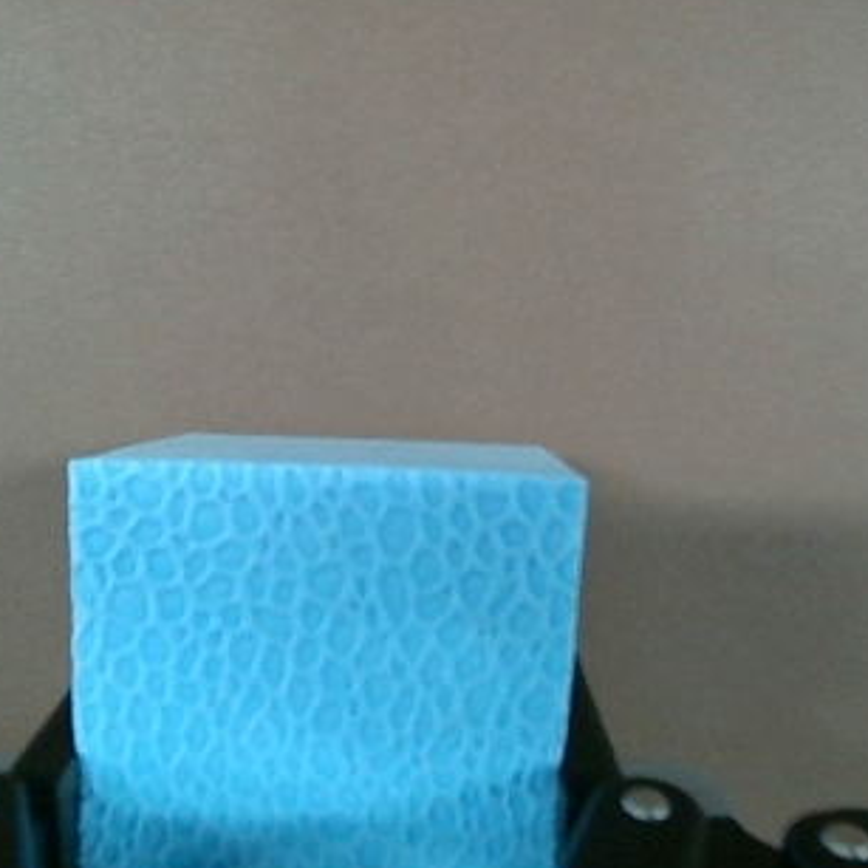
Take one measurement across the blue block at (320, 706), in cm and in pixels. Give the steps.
Physical size ≈ 5.5 cm
Edges: (74, 706), (566, 706)
Size in the image = 566 - 74 = 492 px
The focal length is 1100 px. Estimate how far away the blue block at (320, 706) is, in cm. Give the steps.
Distance = focal length × physical size / size in the image = 1100 × 5.5 / 492 = 12.3 cm
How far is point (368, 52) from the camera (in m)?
0.201
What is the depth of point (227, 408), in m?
0.196
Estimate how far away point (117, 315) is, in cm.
19.6
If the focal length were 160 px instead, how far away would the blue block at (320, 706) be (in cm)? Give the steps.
Distance = focal length × physical size / size in the image = 160 × 5.5 / 492 = 1.8 cm
